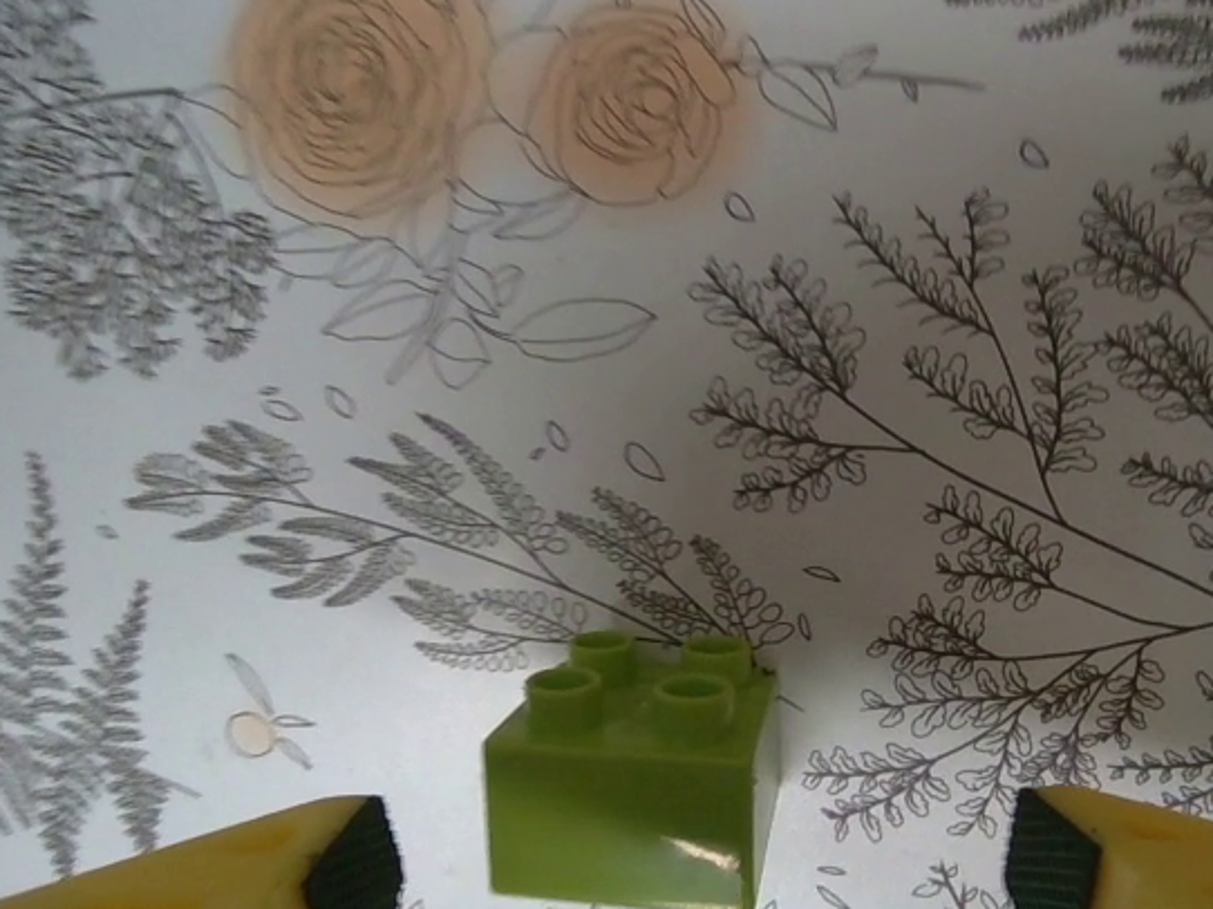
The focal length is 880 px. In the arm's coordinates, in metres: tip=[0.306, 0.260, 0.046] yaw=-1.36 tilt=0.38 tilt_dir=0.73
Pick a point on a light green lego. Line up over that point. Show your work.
Light green lego: pixel (629, 791)
Spot straight below the gripper: (709, 820)
Offset right in the picture ≈ -0.009 m
Offset up in the picture ≈ 0.003 m
Picture right, in the arm's axes = (cos(yaw), sin(yaw)) = (cos(-1.36), sin(-1.36)) = (0.209, -0.978)
Picture up, in the arm's axes = (-sin(yaw), cos(yaw)) = (0.978, 0.209)
Move = offset right · picture right + offset up · picture up = -0.009 · (0.209, -0.978) + 0.003 · (0.978, 0.209) = (0.001, 0.009) m
New position = tip + move = (0.306, 0.260) + (0.001, 0.009) = (0.307, 0.269) m
Length of the move = √(0.001² + 0.009²) = 0.009 m
Lined up to begin with (within 0.02 m)? 0.009 < 0.02, so yes
